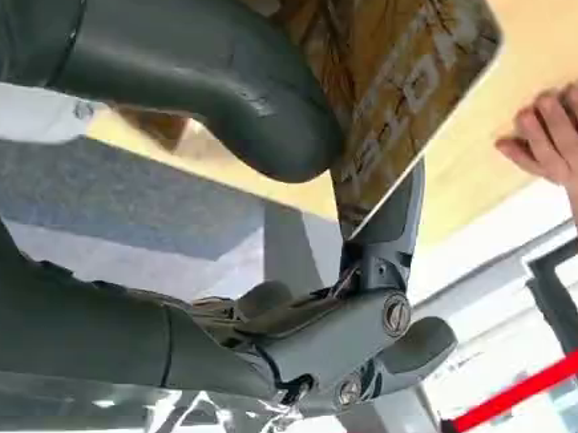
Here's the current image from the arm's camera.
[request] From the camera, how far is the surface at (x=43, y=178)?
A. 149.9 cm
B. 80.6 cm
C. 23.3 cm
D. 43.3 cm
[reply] A.
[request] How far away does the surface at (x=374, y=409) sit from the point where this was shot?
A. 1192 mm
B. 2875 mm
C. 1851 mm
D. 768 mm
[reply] A.
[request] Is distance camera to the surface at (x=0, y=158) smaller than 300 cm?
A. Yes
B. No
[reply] A.
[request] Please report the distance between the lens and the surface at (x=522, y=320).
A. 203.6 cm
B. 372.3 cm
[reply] B.
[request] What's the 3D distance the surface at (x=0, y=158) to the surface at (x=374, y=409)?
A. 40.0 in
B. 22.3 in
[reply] A.
